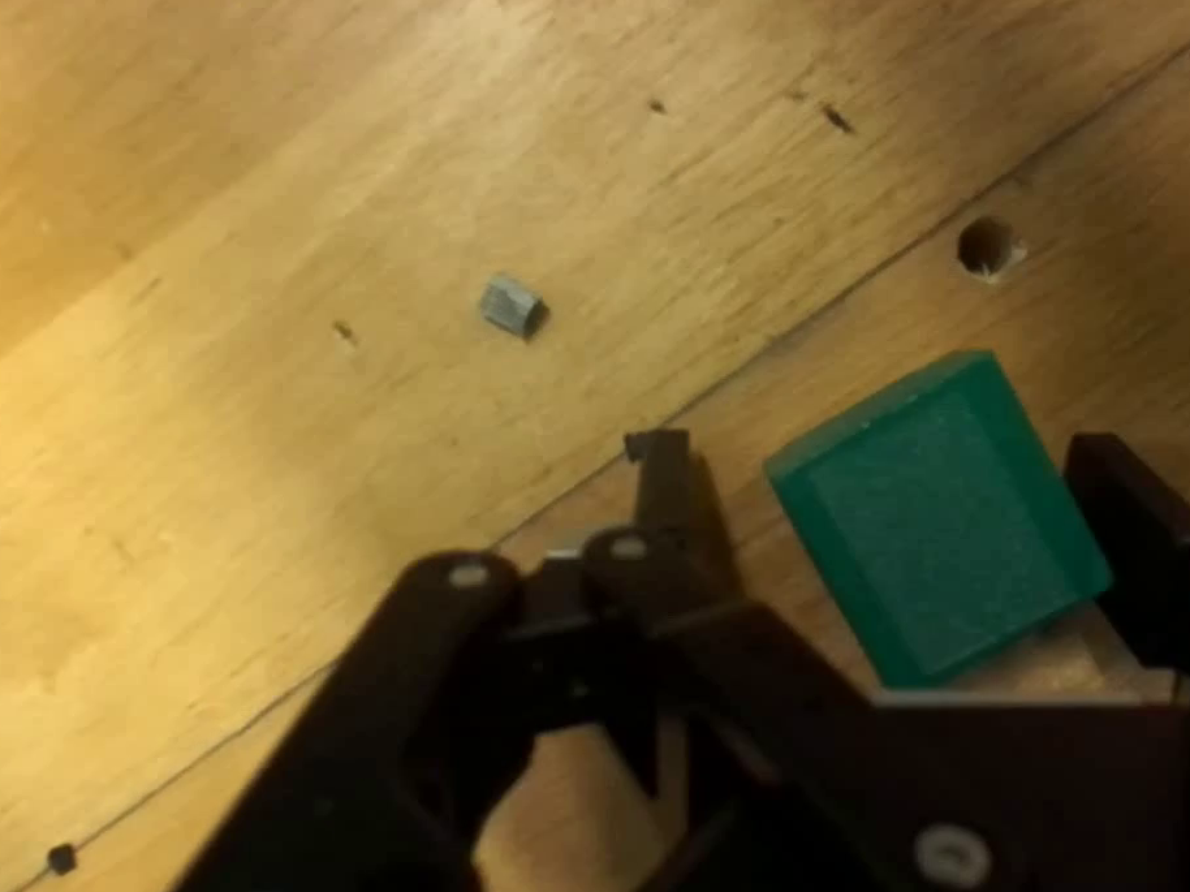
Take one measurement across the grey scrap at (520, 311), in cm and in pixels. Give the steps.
Actual size ≈ 1.1 cm
Edges: (484, 293), (542, 322)
Size in the image = √((542 - 484)² + (322 - 293)²) = 65 px
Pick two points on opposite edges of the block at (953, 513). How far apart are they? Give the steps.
Actual size ≈ 3.6 cm
Edges: (826, 585), (1050, 460)
Size in the image = √((1050 - 826)² + (585 - 460)²) = 257 px
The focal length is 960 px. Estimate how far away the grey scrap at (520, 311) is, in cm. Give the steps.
Distance from the camera = focal length · actual size / size in the image = 960 · 1.1 / 65 = 16.2 cm
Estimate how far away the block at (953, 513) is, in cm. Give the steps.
Distance from the camera = focal length · actual size / size in the image = 960 · 3.6 / 257 = 13.4 cm
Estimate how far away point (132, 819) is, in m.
0.173
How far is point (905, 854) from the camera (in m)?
0.068
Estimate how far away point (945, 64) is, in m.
0.166
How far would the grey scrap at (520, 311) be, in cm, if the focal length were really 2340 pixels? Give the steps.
Distance from the camera = focal length · actual size / size in the image = 2340 · 1.1 / 65 = 39.6 cm
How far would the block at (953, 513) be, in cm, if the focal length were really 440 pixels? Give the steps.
Distance from the camera = focal length · actual size / size in the image = 440 · 3.6 / 257 = 6.2 cm
